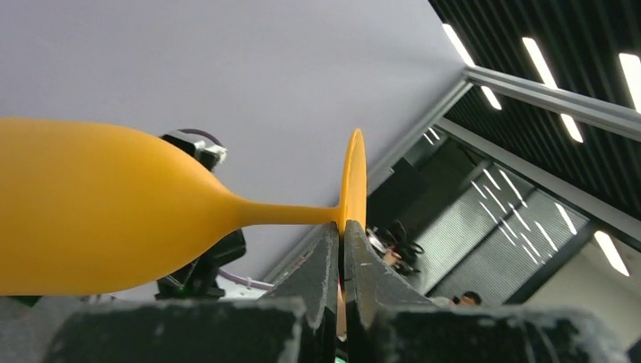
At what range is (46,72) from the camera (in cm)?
66.9

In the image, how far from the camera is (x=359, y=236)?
0.389ft

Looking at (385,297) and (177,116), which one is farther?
(177,116)

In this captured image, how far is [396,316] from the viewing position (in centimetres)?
3.3

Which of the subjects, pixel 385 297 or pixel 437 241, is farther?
pixel 437 241

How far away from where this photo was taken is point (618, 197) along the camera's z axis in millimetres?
3378

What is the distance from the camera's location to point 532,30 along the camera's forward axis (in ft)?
8.244

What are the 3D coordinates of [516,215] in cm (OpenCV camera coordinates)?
(219.4, 38.2, 416.1)

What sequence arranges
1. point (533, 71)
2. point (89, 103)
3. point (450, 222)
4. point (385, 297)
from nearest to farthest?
point (385, 297) → point (89, 103) → point (533, 71) → point (450, 222)

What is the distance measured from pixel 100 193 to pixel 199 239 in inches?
1.43

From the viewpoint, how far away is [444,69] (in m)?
0.876

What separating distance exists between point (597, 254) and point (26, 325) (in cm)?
434.4

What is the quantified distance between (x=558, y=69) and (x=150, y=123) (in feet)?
9.288

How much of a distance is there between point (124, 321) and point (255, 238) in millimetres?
916

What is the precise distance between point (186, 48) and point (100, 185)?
2.115 feet

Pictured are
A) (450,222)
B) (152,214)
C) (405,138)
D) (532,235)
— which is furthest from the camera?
(450,222)

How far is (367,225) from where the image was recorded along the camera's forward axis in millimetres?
1109

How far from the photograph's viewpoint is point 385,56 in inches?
32.40

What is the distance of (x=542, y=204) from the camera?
159.29 inches

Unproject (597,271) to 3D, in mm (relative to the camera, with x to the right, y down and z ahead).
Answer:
(2672, 868, 3523)

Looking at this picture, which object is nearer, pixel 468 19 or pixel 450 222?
pixel 468 19

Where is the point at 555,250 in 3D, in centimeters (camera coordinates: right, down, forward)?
(239.9, 70.7, 377.0)
